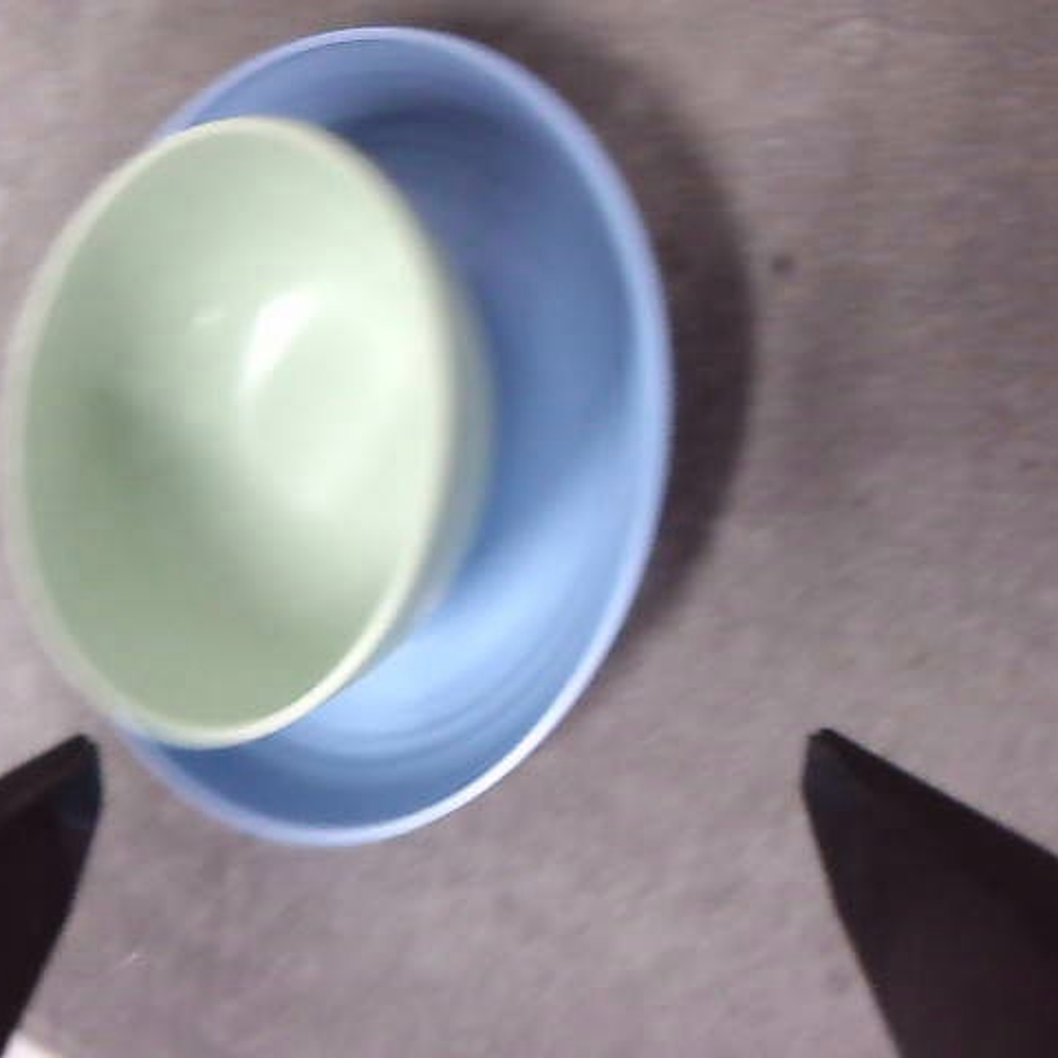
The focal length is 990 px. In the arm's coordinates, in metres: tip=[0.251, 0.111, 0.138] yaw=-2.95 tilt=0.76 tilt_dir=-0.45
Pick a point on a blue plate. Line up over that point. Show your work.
Blue plate: pixel (508, 177)
Spot straight below the gripper: (766, 692)
Error right in the picture: about -0.058 m
Error up in the picture: about 0.120 m
Picture right, in the arm's axes = (cos(yaw), sin(yaw)) = (cos(-2.95), sin(-2.95)) = (-0.982, -0.190)
Picture up, in the arm's axes = (-sin(yaw), cos(yaw)) = (0.190, -0.982)
Move = error right * picture right + error up * picture up = -0.058 * (-0.982, -0.190) + 0.120 * (0.190, -0.982) = (0.080, -0.107) m
New position = tip + move = (0.251, 0.111) + (0.080, -0.107) = (0.331, 0.004) m
Distance to move = sqrt(0.080^2 + (-0.107)^2) = 0.134 m
Lined up to begin with (within 0.02 m)? 0.134 >= 0.02, so no
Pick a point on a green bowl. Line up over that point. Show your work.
Green bowl: pixel (243, 408)
Spot straight below the gripper: (766, 692)
Error right in the picture: about -0.144 m
Error up in the picture: about 0.071 m
Picture right, in the arm's axes = (cos(yaw), sin(yaw)) = (cos(-2.95), sin(-2.95)) = (-0.982, -0.190)
Picture up, in the arm's axes = (-sin(yaw), cos(yaw)) = (0.190, -0.982)
Move = error right * picture right + error up * picture up = -0.144 * (-0.982, -0.190) + 0.071 * (0.190, -0.982) = (0.155, -0.042) m
New position = tip + move = (0.251, 0.111) + (0.155, -0.042) = (0.406, 0.069) m
Distance to move = sqrt(0.155^2 + (-0.042)^2) = 0.161 m
Lined up to begin with (within 0.02 m)? 0.161 >= 0.02, so no
